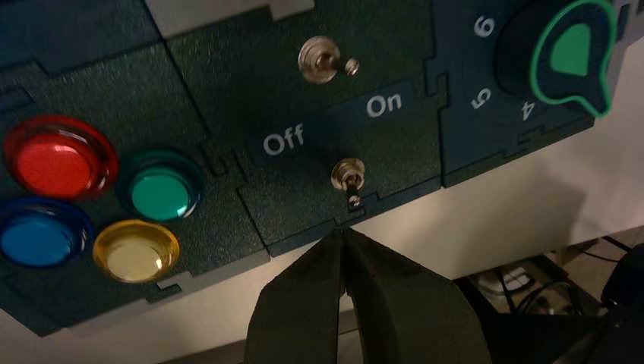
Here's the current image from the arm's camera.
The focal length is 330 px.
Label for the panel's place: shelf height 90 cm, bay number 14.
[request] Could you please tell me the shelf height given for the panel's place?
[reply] The shelf height given is 90 cm.
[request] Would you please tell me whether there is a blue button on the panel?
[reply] Yes, there is a blue button on the panel.
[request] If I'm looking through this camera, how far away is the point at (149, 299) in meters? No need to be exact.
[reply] The camera is 0.16 metres from the point at (149, 299).
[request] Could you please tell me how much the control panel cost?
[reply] I can't tell from the photo.
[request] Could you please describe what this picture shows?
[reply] A dark gripper is pointed at a dark control panel that has coloured round buttons, two toggle switches and a numbered dial.
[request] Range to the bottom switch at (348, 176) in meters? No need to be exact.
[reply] It's roughly 0.15 metres from the lens.
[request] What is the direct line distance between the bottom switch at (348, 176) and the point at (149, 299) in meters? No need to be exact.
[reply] approx 0.11 metres
